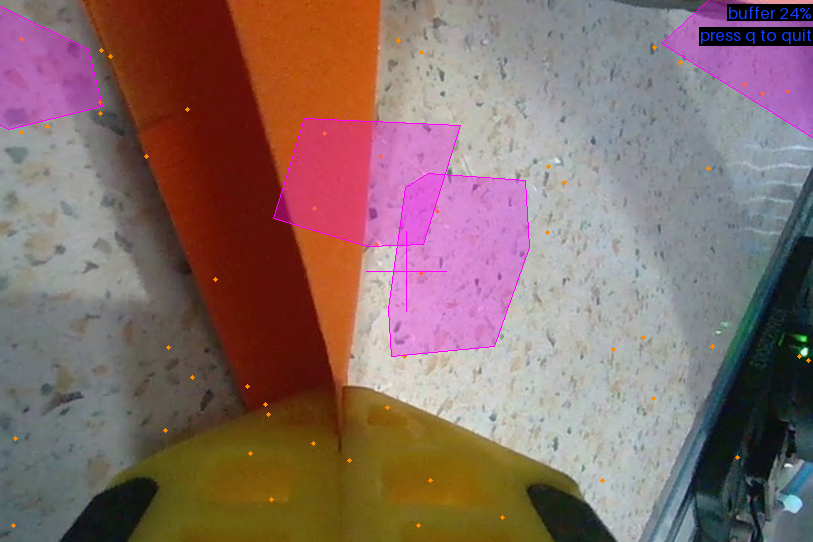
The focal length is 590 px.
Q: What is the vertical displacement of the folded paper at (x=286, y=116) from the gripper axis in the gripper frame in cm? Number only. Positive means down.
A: -4.8
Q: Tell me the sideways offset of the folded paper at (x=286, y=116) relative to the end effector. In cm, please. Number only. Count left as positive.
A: 0.7
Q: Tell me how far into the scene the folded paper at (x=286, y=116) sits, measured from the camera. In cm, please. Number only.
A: 7.6
